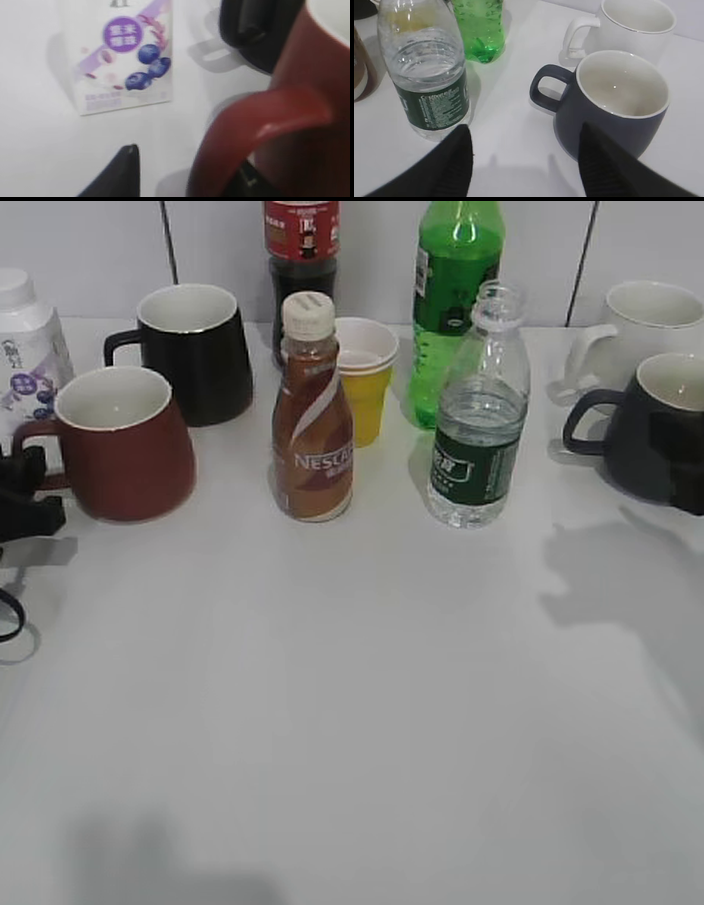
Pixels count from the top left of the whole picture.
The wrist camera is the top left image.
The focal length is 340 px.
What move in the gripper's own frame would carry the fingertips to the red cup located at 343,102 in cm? That's 4.6 cm right, 3.5 cm up and 1.2 cm back.
